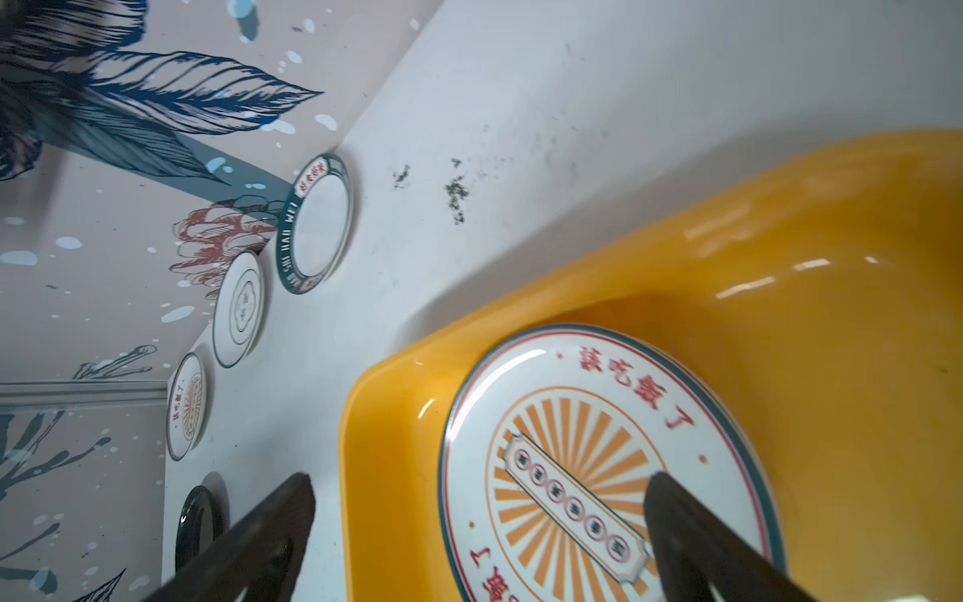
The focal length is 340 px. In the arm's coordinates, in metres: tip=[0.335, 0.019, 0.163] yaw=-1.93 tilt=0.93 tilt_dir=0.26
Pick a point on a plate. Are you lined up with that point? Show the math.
Plate: at (580, 412)
Where the gripper would land if lowered vertically: (606, 438)
Offset right in the picture ≈ -0.014 m
Offset up in the picture ≈ 0.012 m
Picture right, in the arm's axes = (cos(yaw), sin(yaw)) = (cos(-1.93), sin(-1.93)) = (-0.352, -0.936)
Picture up, in the arm's axes = (-sin(yaw), cos(yaw)) = (0.936, -0.352)
Move = offset right * picture right + offset up * picture up = -0.014 * (-0.352, -0.936) + 0.012 * (0.936, -0.352) = (0.016, 0.009) m
New position = tip + move = (0.335, 0.019) + (0.016, 0.009) = (0.351, 0.028) m
Length of the move = sqrt(0.016^2 + 0.009^2) = 0.018 m
Lined up (within 0.02 m)? 0.018 < 0.02, so yes
